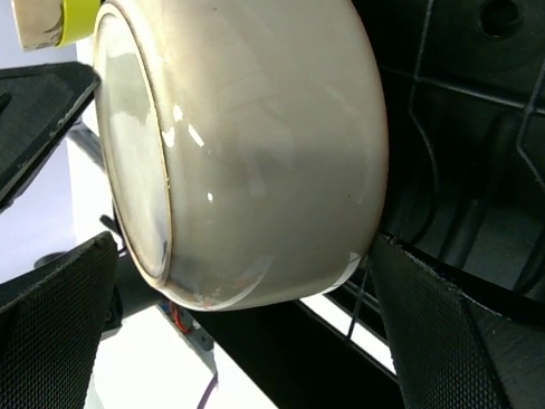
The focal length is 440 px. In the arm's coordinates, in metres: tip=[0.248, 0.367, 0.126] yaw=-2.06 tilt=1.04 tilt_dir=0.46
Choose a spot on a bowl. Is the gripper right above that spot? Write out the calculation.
Bowl: pixel (241, 115)
Where the gripper would land: (242, 231)
Offset right in the picture ≈ 0.016 m
Offset up in the picture ≈ 0.044 m
Picture right, in the arm's axes = (cos(yaw), sin(yaw)) = (cos(-2.06), sin(-2.06)) = (-0.470, -0.883)
Picture up, in the arm's axes = (-sin(yaw), cos(yaw)) = (0.883, -0.470)
Move = offset right × picture right + offset up × picture up = 0.016 × (-0.470, -0.883) + 0.044 × (0.883, -0.470) = (0.031, -0.035) m
Goal = tip + move = (0.248, 0.367) + (0.031, -0.035) = (0.279, 0.332) m
Distance to move = √(0.031² + (-0.035)²) = 0.047 m
Lined up (within 0.02 m)? 0.047 ≥ 0.02, so no
